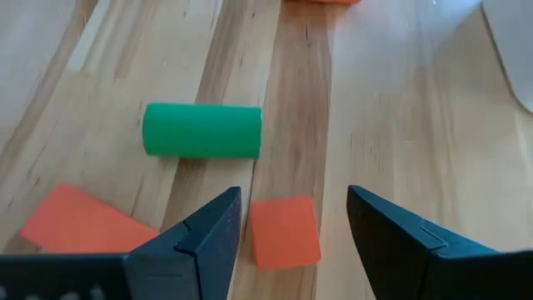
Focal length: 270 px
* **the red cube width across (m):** 0.032
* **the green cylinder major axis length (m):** 0.062
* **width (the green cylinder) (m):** 0.029
